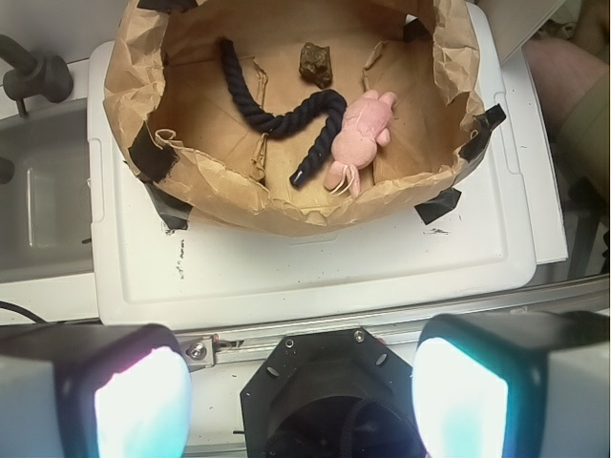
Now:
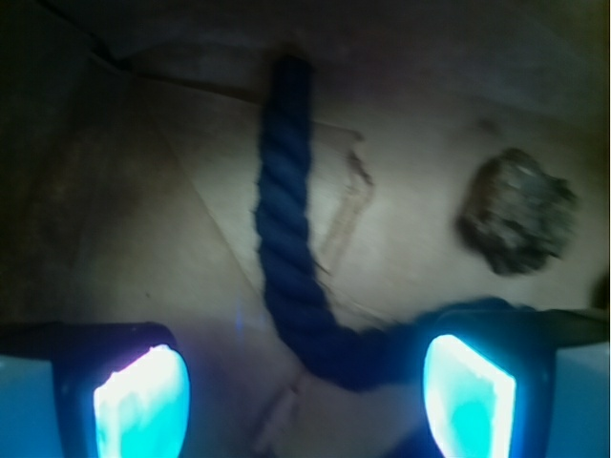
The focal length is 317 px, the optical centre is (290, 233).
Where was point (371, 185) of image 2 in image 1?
[265, 73]
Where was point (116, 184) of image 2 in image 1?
[176, 104]
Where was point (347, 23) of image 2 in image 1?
[237, 24]
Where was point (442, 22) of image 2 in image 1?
[265, 13]
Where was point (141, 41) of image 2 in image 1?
[175, 49]
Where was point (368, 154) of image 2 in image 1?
[260, 63]
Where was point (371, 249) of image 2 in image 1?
[273, 94]
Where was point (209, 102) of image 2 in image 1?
[200, 66]
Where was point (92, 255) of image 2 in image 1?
[175, 130]
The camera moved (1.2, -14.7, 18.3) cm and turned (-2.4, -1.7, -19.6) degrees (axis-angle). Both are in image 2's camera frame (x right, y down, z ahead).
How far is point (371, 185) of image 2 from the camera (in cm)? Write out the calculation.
In image 1: (265, 73)
Lens distortion: small
With the camera's turn undone = (265, 73) rotated by (2.4, 1.7, 19.6) degrees = (332, 59)
Shift in y = 59 - 185 = -126 px
Pixels from centre = 59 - 233 = -174 px
Depth = (focal length × move down - pixels from centre × move ahead) / shift = (317 × (-14.7) - (-174) × 18.3) / (-126) = (-4659.9 - (-3184.2)) / (-126) = -1475.7 / (-126) = 11.7 cm
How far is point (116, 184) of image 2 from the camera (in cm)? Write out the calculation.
In image 1: (176, 104)
Lens distortion: small
With the camera's turn undone = (176, 104) rotated by (2.4, 1.7, 19.6) degrees = (237, 60)
Shift in y = 60 - 184 = -124 px
Pixels from centre = 60 - 233 = -173 px
Depth = (focal length × move down - pixels from centre × move ahead) / shift = (317 × (-14.7) - (-173) × 18.3) / (-124) = (-4659.9 - (-3165.9)) / (-124) = -1494 / (-124) = 12.0 cm
